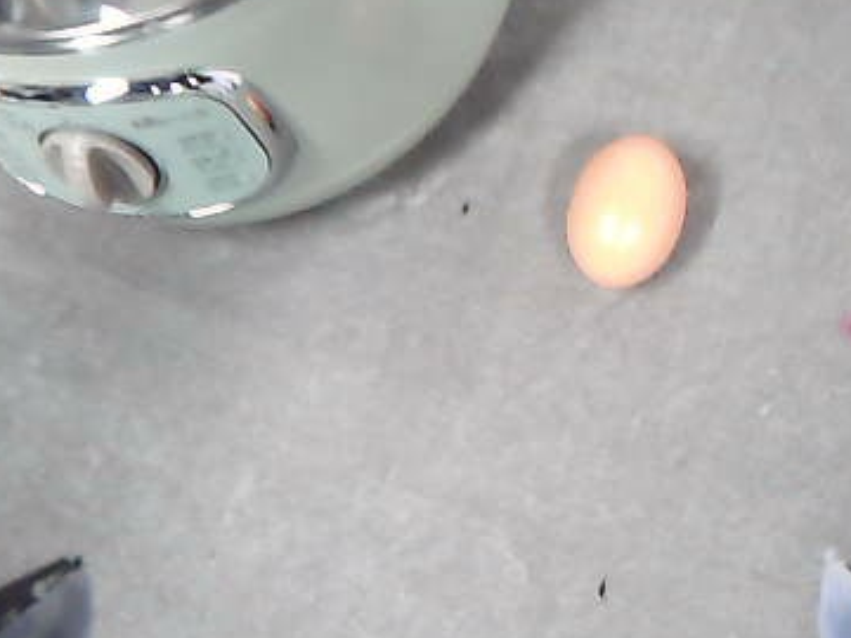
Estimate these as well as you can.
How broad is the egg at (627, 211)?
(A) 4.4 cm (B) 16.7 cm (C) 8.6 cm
A
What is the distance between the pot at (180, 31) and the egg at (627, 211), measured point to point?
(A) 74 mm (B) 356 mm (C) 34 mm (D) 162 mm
D
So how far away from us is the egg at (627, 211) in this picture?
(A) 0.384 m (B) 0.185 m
A
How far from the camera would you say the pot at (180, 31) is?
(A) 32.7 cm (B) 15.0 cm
A
